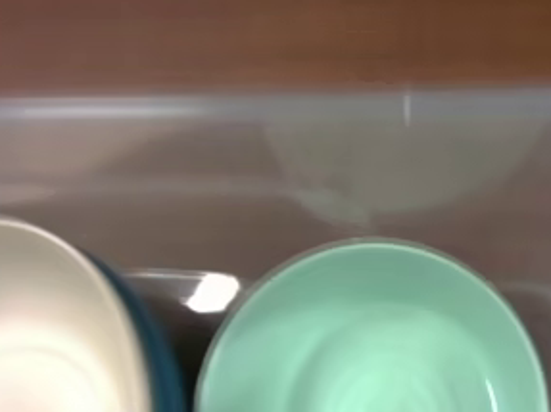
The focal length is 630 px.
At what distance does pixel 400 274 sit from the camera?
0.703ft

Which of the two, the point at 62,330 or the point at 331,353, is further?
the point at 62,330

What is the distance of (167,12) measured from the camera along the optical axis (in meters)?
0.40

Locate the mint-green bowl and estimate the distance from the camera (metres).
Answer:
(369, 403), 0.243 metres

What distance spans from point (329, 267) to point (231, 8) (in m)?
0.22

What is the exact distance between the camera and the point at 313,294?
8.87 inches

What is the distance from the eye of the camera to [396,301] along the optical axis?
0.23 metres

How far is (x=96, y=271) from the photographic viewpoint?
0.24 meters

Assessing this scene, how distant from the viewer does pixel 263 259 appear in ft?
1.00

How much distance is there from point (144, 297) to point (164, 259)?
2.3 cm

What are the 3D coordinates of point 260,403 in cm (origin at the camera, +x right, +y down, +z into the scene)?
(-0.5, 7.4, 23.5)

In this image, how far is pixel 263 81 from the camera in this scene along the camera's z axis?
0.35 m

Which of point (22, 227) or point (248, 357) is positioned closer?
point (248, 357)

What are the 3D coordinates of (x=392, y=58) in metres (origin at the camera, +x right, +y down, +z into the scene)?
(0.064, -0.080, 0.332)

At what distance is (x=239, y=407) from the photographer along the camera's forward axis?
22.7 cm

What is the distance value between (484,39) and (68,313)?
239 mm

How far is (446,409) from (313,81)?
189 mm

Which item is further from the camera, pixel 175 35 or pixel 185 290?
pixel 175 35
